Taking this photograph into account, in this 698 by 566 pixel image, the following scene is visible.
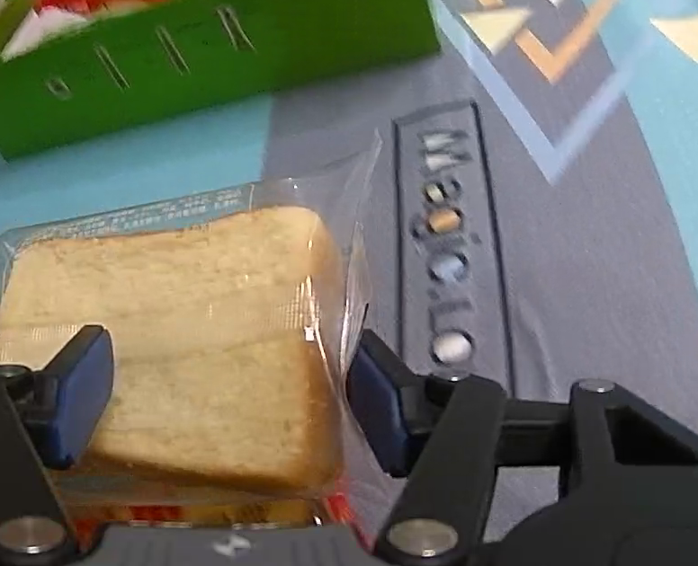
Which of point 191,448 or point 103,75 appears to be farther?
point 103,75

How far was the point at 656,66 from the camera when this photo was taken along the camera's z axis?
0.262 metres

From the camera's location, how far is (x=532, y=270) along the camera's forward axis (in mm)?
227

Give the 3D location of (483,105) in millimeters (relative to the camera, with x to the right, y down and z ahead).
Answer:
(60, -75, 281)

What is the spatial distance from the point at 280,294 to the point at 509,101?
0.593 feet

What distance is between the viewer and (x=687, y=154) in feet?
0.762

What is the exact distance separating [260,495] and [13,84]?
11.95 inches

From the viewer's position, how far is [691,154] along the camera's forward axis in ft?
0.760

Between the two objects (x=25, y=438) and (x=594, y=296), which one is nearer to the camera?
(x=25, y=438)

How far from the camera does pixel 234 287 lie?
141 millimetres

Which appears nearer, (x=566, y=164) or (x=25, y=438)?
(x=25, y=438)

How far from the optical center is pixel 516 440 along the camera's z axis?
93 millimetres

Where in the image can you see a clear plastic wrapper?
(202, 349)

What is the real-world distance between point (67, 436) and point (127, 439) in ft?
0.110

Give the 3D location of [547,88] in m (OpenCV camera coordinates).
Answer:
(0.089, -0.081, 0.276)

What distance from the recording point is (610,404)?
3.52 inches

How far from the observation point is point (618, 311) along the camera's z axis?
0.208 metres

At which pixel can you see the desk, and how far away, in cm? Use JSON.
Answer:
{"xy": [670, 233], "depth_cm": 21.7}

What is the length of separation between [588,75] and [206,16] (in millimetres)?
180
